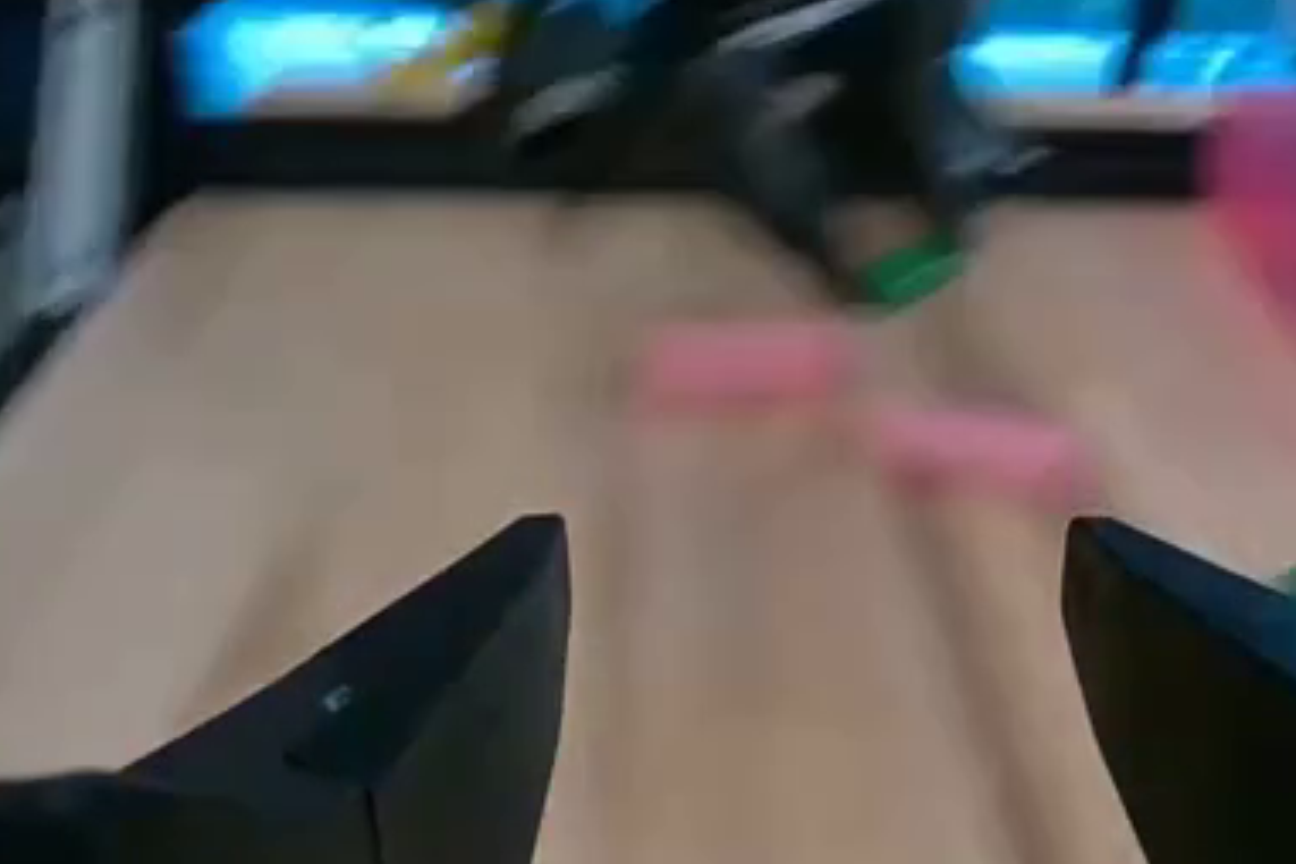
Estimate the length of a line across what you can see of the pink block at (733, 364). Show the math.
True size ≈ 9.0 cm
Edge pixels: (637, 368), (854, 361)
Size in the image = √((854 - 637)² + (368 - 361)²) = 217 px
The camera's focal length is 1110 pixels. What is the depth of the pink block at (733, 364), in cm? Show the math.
Depth = focal length × true size / size in the image = 1110 × 9.0 / 217 = 46.0 cm
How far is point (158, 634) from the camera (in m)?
0.316
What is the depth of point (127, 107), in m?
0.493
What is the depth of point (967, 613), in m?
0.342
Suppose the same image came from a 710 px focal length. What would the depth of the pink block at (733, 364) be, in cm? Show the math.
Depth = focal length × true size / size in the image = 710 × 9.0 / 217 = 29.4 cm
